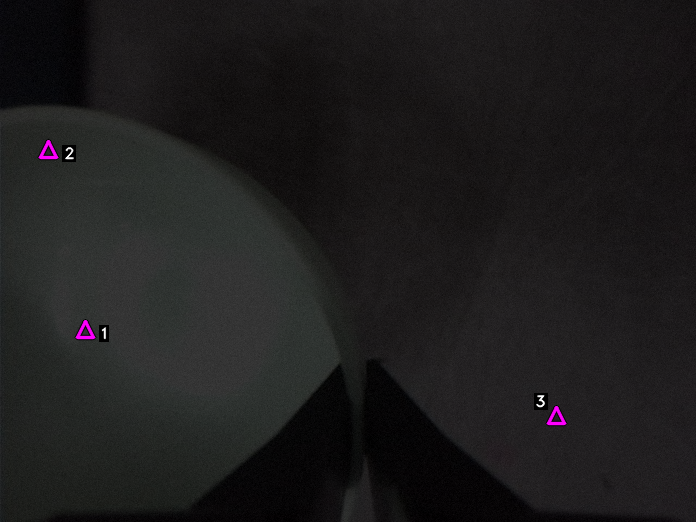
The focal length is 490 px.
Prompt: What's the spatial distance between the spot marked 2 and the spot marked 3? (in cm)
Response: Roughly 17.5 centimeters.

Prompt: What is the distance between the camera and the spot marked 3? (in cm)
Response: 17.5 centimeters, roughly.

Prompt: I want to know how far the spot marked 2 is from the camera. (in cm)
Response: That's 12.0 centimeters.

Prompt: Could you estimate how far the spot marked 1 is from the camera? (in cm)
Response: About 15.5 centimeters from the camera.

